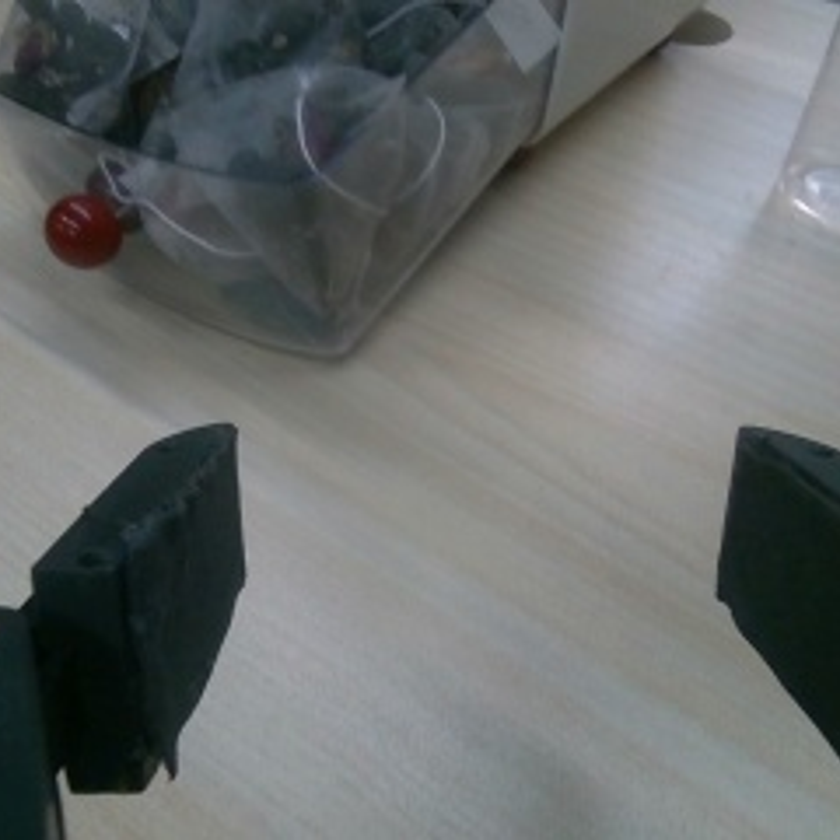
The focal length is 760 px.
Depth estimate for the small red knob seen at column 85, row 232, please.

It's roughly 176 mm from the lens.

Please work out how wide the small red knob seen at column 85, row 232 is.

About 16 mm across.

